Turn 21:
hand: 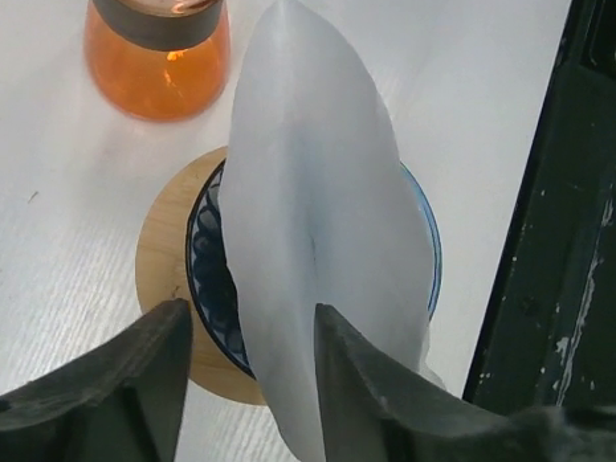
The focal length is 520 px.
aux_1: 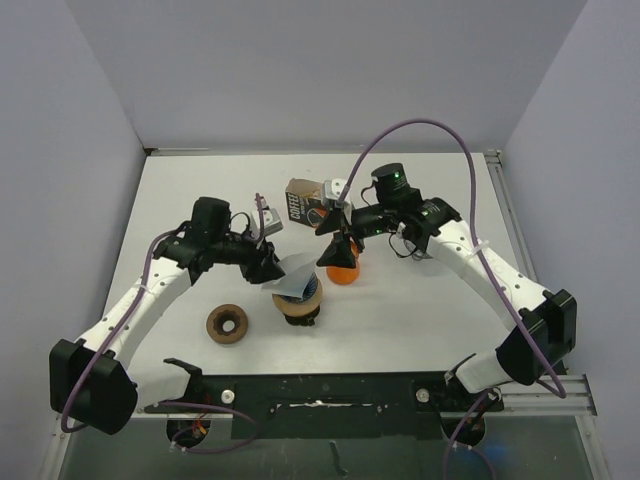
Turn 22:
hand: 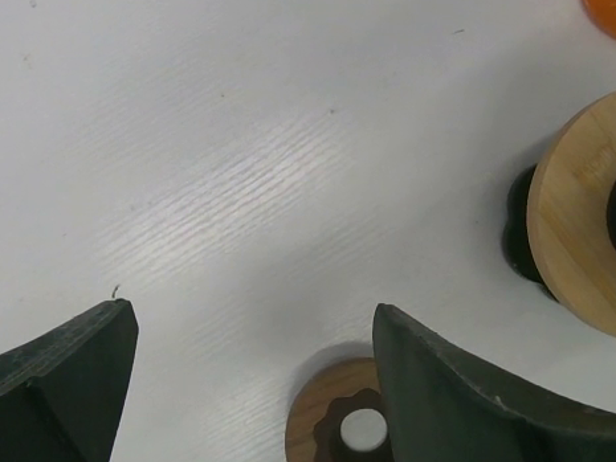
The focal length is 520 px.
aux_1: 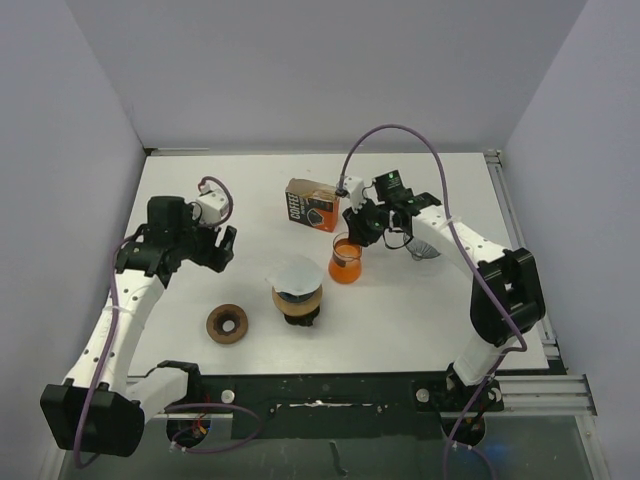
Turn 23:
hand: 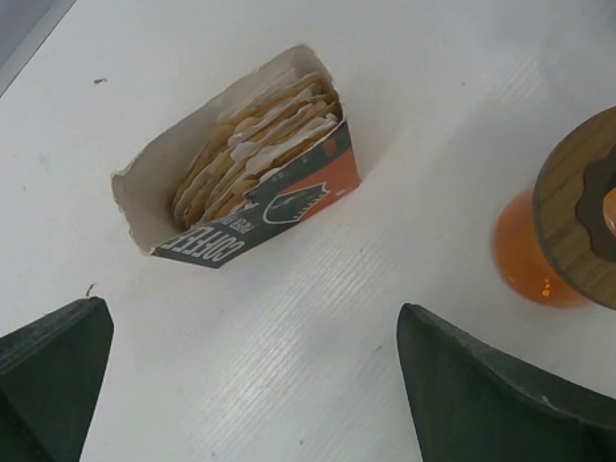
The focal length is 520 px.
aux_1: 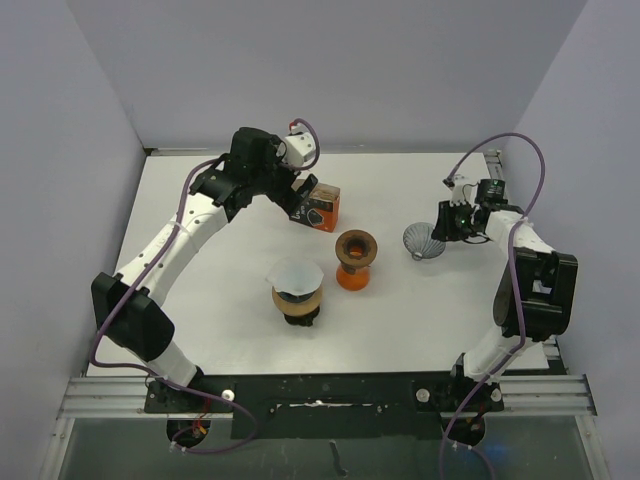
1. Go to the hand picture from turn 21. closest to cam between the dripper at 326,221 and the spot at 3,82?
the dripper at 326,221
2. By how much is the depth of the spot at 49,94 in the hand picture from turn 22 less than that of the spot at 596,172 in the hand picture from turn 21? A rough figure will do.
9 cm
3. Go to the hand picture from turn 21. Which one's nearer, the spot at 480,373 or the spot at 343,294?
the spot at 343,294
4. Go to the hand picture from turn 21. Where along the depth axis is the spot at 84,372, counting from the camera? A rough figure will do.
9 cm
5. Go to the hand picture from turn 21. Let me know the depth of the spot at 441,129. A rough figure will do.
38 cm
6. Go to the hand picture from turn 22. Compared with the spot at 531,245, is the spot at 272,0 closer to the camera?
no
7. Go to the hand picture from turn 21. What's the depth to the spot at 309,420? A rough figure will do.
14 cm
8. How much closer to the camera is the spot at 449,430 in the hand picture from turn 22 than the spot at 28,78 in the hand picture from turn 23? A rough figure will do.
37 cm
